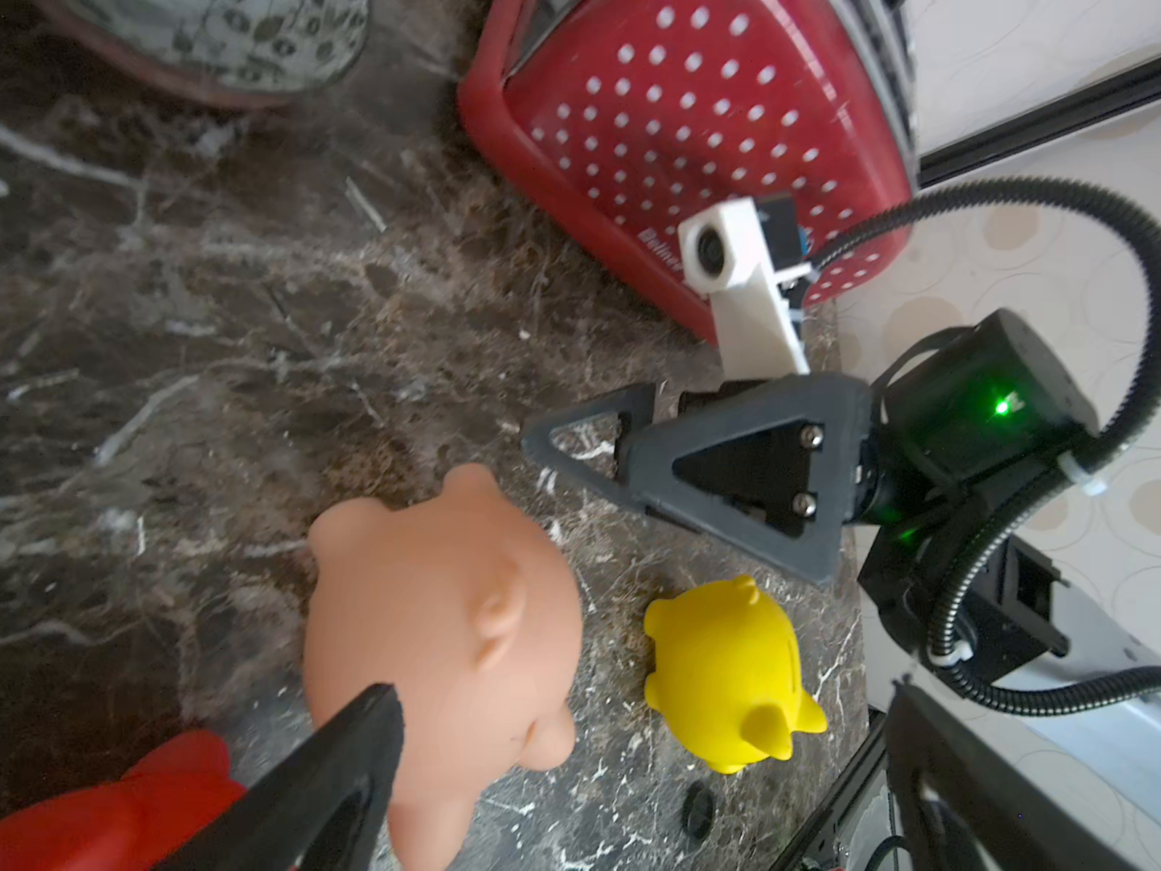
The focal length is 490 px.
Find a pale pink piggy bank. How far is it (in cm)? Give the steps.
Location: (442, 606)
Edge pixels: (353, 500), (515, 764)
Size in pixels = √((515 - 353)² + (764 - 500)²) = 310 px
Physical size ≈ 11.0 cm
Depth = focal length × physical size / size in pixels = 490 × 11.0 / 310 = 17.4 cm
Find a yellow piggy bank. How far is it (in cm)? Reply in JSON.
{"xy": [723, 687], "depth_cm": 31.9}
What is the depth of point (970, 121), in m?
0.61
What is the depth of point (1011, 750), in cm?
63.6
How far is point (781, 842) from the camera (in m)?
0.50
